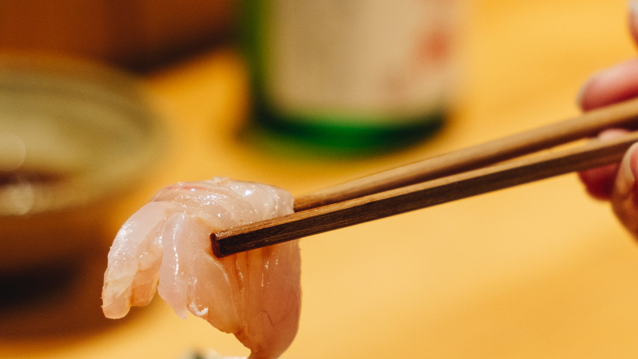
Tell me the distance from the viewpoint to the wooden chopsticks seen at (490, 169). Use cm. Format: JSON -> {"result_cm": 39.8}
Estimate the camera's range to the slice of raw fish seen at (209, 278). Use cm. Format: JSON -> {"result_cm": 38.8}
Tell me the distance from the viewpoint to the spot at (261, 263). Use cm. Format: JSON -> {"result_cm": 40.0}
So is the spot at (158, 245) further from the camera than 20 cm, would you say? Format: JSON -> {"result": true}
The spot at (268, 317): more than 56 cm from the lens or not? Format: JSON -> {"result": false}
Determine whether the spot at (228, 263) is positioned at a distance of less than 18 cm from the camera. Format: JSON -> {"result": false}
